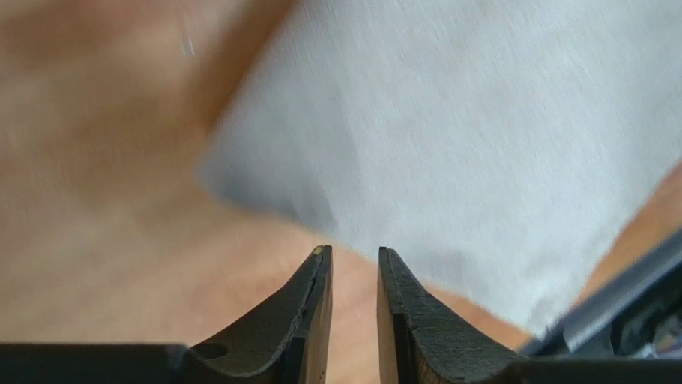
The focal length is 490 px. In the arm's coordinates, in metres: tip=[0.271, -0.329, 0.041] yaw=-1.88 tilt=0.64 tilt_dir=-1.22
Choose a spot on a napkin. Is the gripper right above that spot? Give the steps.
Napkin: pixel (501, 115)
Where the gripper would land: (310, 214)
Error right in the picture: about 0.085 m
Error up in the picture: about 0.022 m
Picture right, in the arm's axes = (cos(yaw), sin(yaw)) = (cos(-1.88), sin(-1.88)) = (-0.304, -0.953)
Picture up, in the arm's axes = (-sin(yaw), cos(yaw)) = (0.953, -0.304)
Move = error right * picture right + error up * picture up = 0.085 * (-0.304, -0.953) + 0.022 * (0.953, -0.304) = (-0.005, -0.088) m
Target = tip + move = (0.271, -0.329) + (-0.005, -0.088) = (0.266, -0.417) m
Length of the move = sqrt((-0.005)^2 + (-0.088)^2) = 0.088 m
Lined up (within 0.02 m)? 0.088 >= 0.02, so no
